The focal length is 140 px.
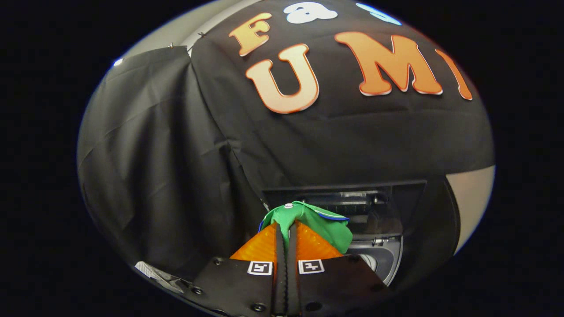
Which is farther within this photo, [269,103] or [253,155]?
[253,155]

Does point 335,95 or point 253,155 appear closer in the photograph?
point 335,95

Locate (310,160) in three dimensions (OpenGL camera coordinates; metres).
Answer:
(0.118, 0.002, -0.672)

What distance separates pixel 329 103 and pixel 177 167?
769 mm

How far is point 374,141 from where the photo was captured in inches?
19.11

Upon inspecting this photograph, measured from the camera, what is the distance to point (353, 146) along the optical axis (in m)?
0.541

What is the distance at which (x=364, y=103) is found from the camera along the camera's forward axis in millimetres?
423

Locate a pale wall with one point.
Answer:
(471, 198)

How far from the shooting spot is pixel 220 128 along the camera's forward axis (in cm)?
72.3

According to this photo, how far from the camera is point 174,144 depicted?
54.8cm

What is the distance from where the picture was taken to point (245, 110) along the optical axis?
2.194 ft

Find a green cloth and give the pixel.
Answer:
(308, 220)

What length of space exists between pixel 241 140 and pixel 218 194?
0.368m

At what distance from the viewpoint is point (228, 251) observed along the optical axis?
663mm

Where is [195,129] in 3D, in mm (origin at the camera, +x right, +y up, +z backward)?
(-491, 197, -640)

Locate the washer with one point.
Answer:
(387, 259)

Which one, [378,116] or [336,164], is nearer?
[378,116]

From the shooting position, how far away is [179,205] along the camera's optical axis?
0.526 meters

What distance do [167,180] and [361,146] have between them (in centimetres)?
90.3

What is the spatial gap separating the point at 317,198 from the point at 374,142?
38.0cm
